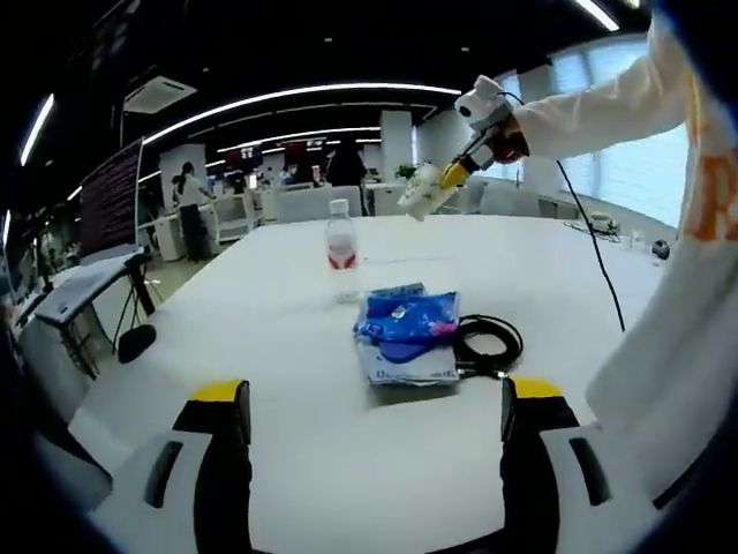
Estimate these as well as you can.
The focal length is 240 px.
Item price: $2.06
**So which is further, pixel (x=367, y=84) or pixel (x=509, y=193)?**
pixel (x=367, y=84)

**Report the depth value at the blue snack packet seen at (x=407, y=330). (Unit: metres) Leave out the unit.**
0.31

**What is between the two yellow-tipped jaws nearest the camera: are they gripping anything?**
Nothing, they are open and empty.

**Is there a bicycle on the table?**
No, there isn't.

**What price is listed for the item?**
$2.06

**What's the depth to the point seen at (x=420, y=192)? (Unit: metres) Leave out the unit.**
0.36

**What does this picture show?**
A fisheye view of an office shows a white table with a clear bottle, a blue packet and a coiled black cable on it, while a person in a white top holds a yellow-tipped device gripping a pale object.

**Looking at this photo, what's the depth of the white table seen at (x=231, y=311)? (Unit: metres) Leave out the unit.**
0.41

